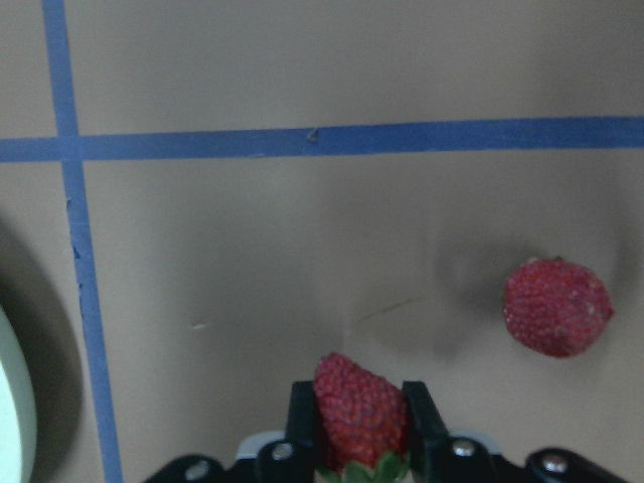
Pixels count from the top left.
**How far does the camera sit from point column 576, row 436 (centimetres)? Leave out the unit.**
16.9

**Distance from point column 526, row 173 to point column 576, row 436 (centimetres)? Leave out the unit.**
9.7

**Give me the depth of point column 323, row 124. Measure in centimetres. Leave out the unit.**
16.5

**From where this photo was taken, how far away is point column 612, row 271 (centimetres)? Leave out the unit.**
15.6

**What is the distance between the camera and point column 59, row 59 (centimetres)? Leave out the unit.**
18.1

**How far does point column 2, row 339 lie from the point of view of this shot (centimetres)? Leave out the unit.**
18.6

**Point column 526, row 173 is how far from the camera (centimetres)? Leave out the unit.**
15.5

